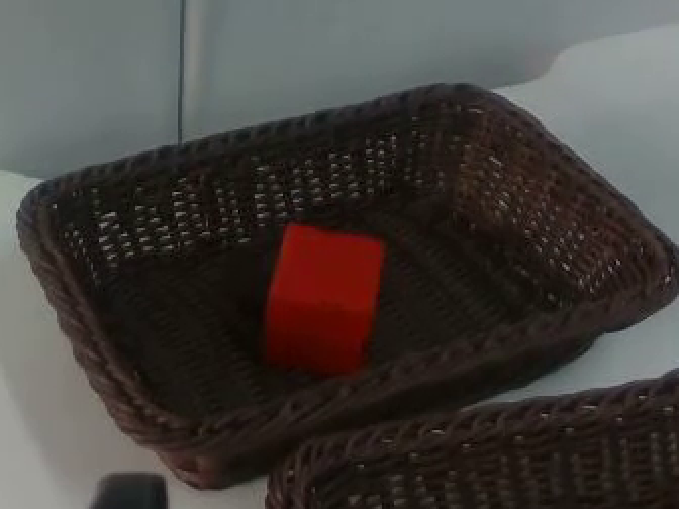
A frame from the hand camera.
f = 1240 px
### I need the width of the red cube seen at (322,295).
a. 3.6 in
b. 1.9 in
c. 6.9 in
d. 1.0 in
b.

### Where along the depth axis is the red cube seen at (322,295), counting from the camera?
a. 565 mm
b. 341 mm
a.

